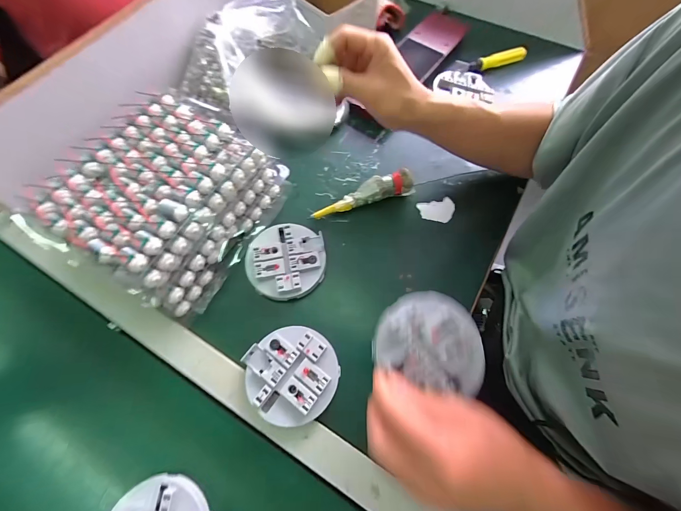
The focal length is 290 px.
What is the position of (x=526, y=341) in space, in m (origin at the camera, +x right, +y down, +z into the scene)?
(0.219, 0.101, 0.340)

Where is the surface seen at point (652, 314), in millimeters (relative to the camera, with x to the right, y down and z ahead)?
(204, 38, 189)

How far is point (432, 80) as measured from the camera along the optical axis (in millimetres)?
507

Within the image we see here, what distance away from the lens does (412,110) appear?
335 mm

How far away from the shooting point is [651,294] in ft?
0.629

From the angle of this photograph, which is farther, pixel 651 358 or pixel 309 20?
pixel 309 20

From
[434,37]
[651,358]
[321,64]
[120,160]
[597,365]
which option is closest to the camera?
[651,358]

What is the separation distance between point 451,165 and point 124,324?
1.674ft

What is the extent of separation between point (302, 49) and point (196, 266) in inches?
16.47

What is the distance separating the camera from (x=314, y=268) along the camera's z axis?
14.64 inches

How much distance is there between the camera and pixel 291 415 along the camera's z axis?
31.1 centimetres

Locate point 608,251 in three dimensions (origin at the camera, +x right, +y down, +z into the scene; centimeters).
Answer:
(21.8, -0.3, 23.4)

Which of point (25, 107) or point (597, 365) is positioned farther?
point (25, 107)

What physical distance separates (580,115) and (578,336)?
22.1 cm

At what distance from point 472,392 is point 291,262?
9.54 inches

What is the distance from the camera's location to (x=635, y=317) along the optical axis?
7.81 inches

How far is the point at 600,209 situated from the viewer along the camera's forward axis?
258 millimetres

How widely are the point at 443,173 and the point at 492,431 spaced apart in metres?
0.347

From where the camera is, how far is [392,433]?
21.7 cm

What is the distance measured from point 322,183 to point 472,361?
1.024ft

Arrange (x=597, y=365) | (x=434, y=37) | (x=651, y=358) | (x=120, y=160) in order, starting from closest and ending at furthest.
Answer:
(x=651, y=358)
(x=597, y=365)
(x=120, y=160)
(x=434, y=37)

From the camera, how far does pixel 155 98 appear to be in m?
0.404

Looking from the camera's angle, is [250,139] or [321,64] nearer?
[321,64]
